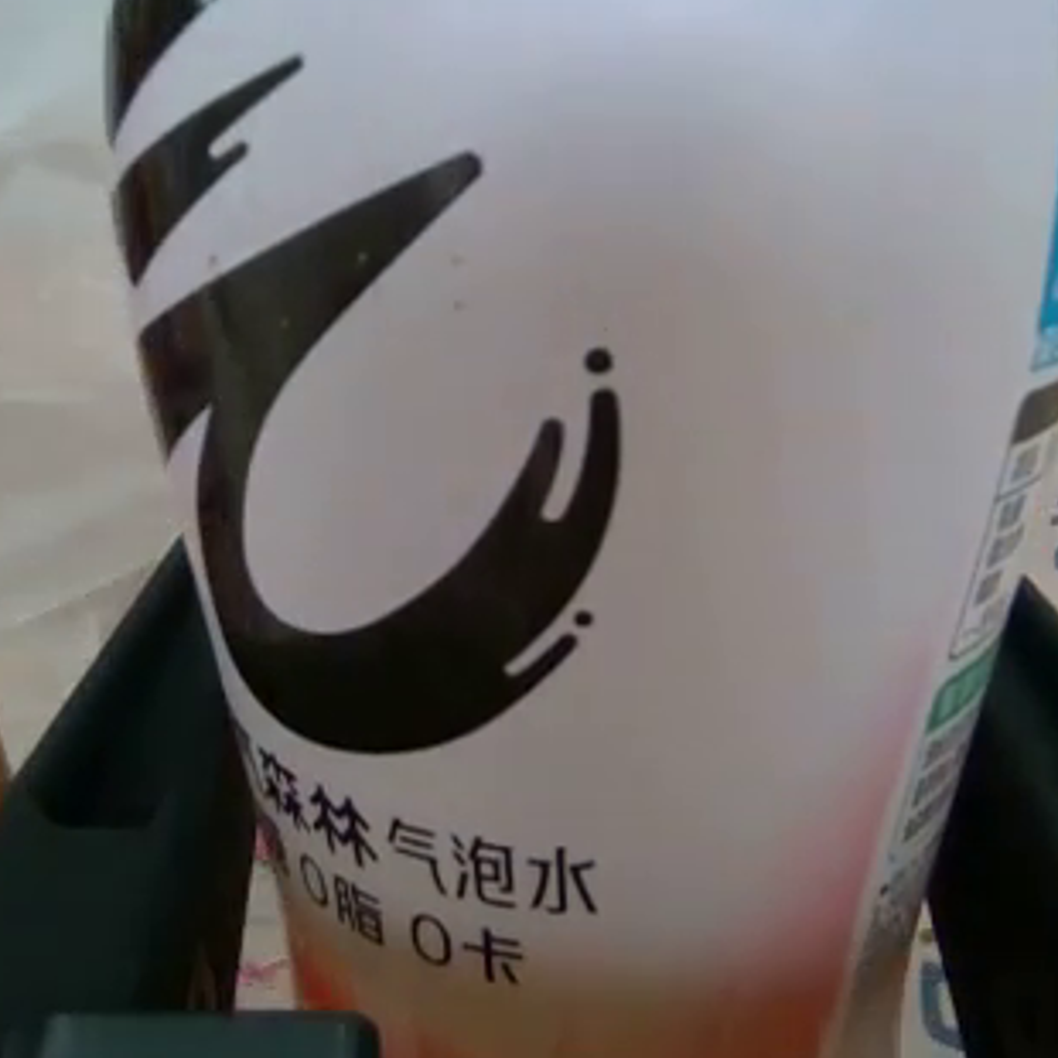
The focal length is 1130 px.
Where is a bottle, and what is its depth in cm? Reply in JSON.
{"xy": [619, 196], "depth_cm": 5.3}
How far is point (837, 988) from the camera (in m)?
0.081
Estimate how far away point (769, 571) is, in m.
0.062
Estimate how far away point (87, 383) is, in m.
0.210
